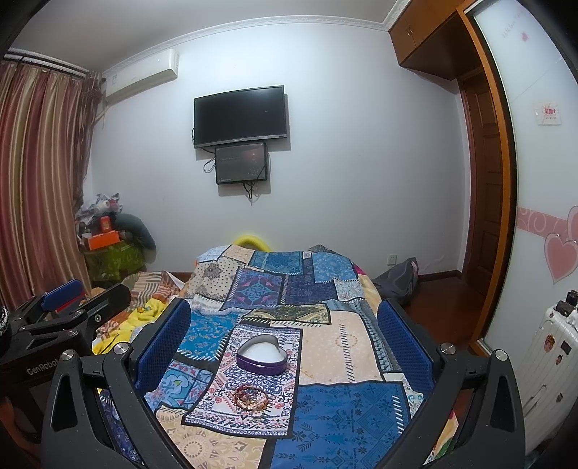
**What is the depth value of the spot at pixel (399, 109)?**
approximately 1.44 m

**Camera-to-spot at pixel (337, 289) range?**
approximately 0.84 m

**Tell me which of the spot at pixel (156, 111) and the spot at pixel (382, 317) sits nearer to the lens.**
the spot at pixel (382, 317)

**camera to the spot at pixel (261, 424) longer than camera to the spot at pixel (370, 90)? (Y/N)**
N

**If I'm looking through this camera, how far away is the spot at pixel (357, 198)?**
approximately 1.65 m

**Straight-line distance, the spot at pixel (156, 111) to the spot at pixel (261, 424)?**
approximately 2.20 m

